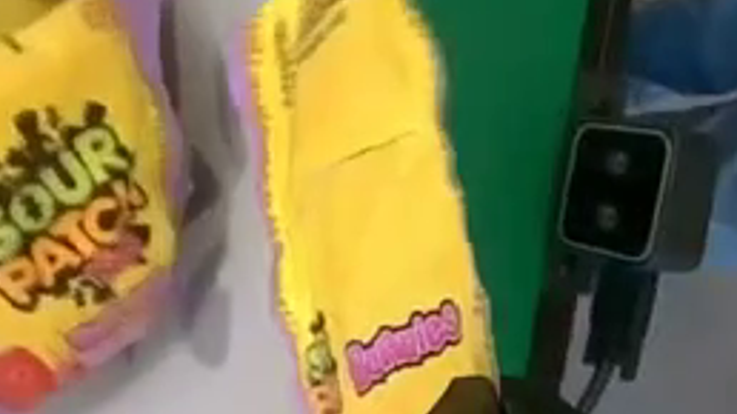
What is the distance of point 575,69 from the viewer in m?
0.329

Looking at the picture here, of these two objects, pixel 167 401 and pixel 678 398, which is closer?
pixel 167 401

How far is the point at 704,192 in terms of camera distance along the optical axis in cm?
29.6

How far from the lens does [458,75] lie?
0.309 meters

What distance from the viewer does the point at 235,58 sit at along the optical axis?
208 millimetres

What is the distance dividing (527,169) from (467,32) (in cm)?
5.3

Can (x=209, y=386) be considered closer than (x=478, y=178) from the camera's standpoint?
Yes

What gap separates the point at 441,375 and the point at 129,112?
0.342 feet

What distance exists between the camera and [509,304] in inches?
13.03

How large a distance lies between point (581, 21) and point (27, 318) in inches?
8.66

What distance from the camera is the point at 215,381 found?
0.194m

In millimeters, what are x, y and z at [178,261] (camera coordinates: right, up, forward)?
(-45, -13, 222)

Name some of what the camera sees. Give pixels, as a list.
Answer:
- yellow candy packet (361, 169)

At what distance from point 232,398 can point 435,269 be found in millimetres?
85

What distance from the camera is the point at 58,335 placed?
19.0cm

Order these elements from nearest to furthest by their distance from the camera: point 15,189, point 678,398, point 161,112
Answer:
1. point 15,189
2. point 161,112
3. point 678,398

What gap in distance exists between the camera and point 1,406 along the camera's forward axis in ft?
0.636

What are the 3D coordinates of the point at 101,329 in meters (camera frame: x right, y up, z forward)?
(-0.056, -0.026, 0.197)
